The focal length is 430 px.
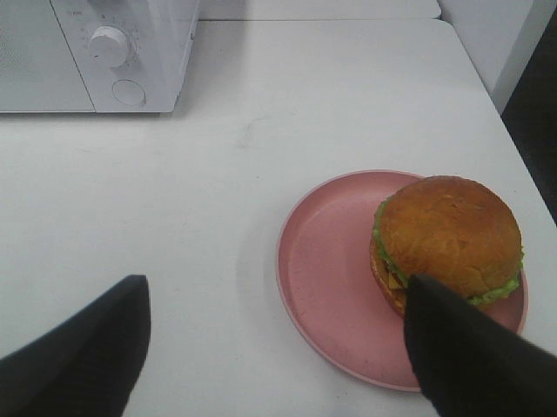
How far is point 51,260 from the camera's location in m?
0.407

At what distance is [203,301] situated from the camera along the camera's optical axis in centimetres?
37.7

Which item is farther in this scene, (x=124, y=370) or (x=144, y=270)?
(x=144, y=270)

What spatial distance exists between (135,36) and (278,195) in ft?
0.709

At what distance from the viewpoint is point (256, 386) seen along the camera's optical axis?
0.332 metres

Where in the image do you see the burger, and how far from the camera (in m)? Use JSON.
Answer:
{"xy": [448, 237], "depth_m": 0.297}

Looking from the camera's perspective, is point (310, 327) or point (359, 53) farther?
point (359, 53)

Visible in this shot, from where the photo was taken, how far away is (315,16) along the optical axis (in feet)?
2.238

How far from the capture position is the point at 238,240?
1.368 feet

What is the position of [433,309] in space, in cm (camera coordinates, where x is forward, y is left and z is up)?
(10.1, -3.6, -2.7)

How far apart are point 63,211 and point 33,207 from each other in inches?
1.30

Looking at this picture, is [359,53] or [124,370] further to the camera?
[359,53]

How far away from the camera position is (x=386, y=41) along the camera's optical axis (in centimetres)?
63.7

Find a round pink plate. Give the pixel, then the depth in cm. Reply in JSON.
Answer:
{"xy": [325, 268], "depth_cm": 38.5}

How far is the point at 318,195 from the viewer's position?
0.417m

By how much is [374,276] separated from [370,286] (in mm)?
15

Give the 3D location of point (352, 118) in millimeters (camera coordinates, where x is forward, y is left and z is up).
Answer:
(530, -89, 90)

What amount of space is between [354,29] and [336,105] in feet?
0.602

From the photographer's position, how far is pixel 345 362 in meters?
0.333
